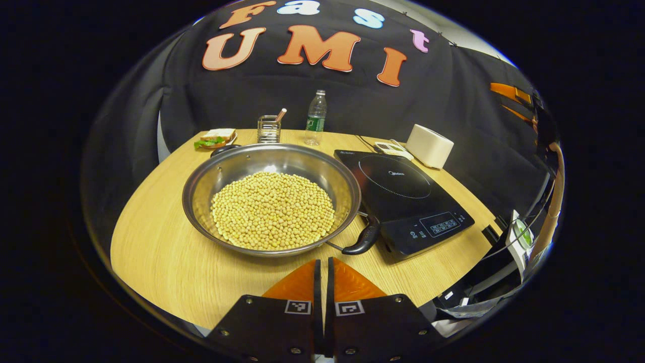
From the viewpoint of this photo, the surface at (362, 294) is 8 centimetres away.
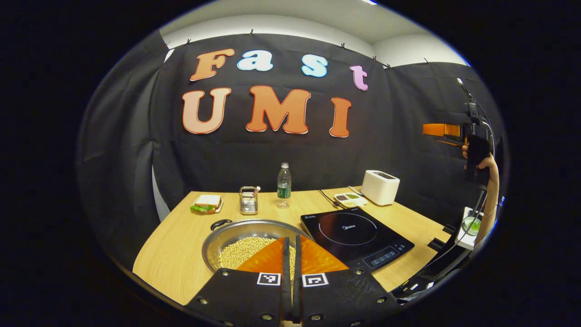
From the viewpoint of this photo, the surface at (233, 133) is 79 centimetres away.
